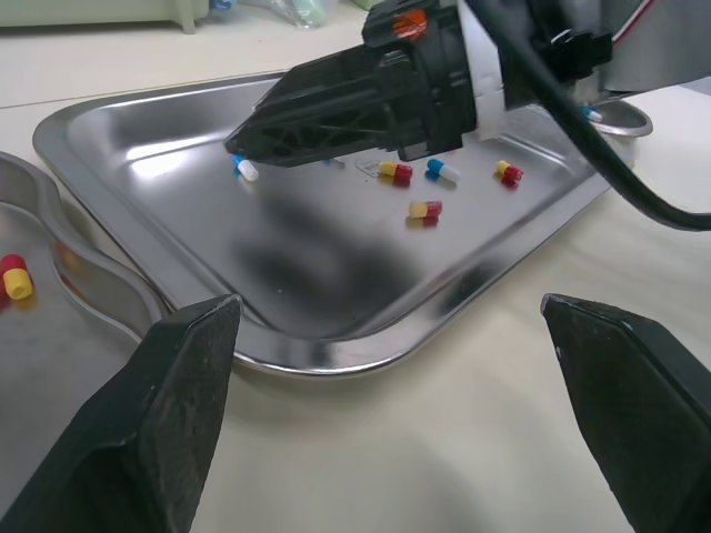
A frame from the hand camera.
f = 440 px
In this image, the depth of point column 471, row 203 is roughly 24.9 cm.
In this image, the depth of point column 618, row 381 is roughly 7.3 cm.
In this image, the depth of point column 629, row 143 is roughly 33.7 cm.
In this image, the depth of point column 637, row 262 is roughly 22.6 cm.
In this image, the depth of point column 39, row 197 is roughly 16.1 cm.
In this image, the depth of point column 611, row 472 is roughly 7.7 cm.
